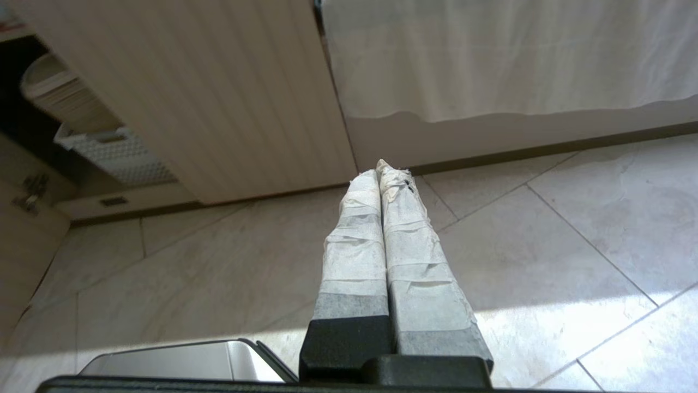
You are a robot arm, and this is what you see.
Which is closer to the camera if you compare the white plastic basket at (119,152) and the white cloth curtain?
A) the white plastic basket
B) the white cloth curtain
B)

